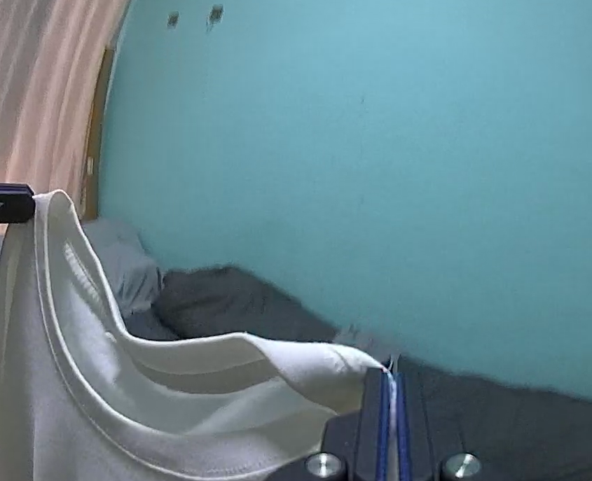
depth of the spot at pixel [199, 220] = 168.8 centimetres
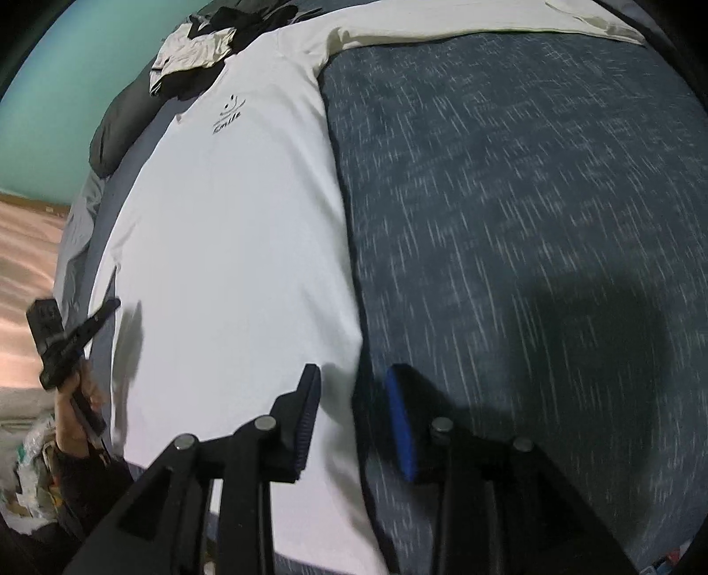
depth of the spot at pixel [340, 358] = 14.5 centimetres
